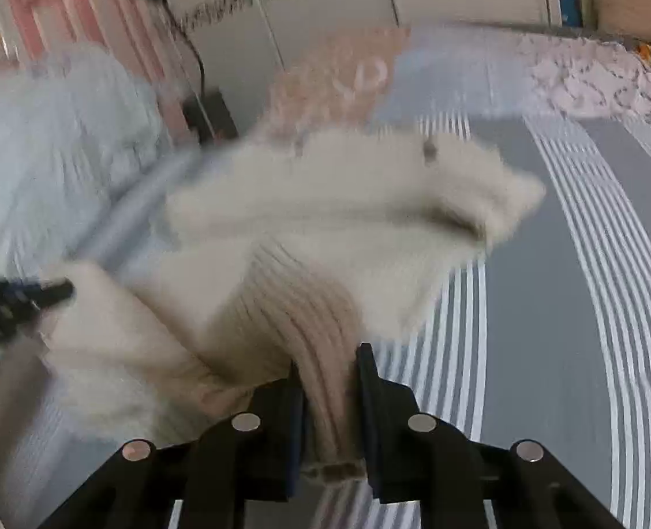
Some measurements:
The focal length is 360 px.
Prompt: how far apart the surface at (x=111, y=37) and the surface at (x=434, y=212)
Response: 303.7 cm

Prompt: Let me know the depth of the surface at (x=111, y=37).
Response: 202.2 cm

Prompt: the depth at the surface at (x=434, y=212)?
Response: 32.6 cm

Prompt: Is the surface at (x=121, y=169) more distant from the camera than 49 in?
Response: Yes

